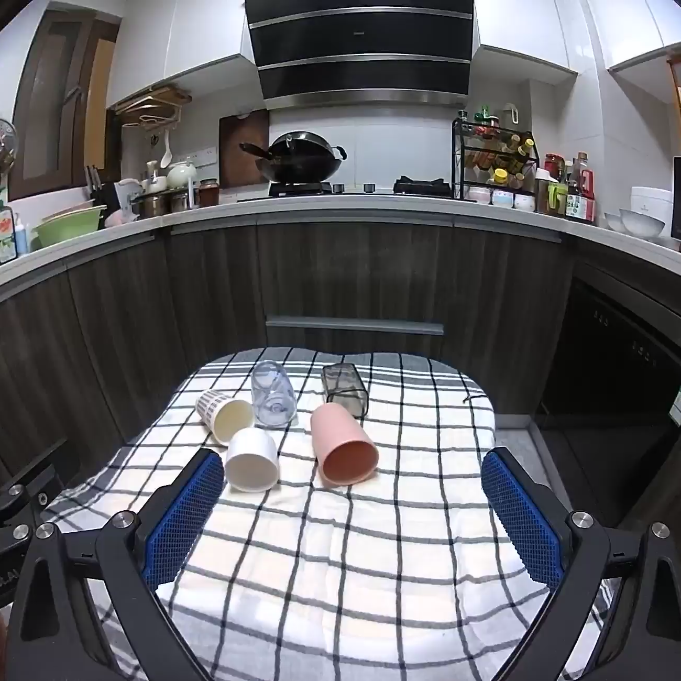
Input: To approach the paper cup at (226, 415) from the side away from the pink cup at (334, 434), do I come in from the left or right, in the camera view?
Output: left
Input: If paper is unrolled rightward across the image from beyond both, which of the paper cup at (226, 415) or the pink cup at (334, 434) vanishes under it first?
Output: the paper cup
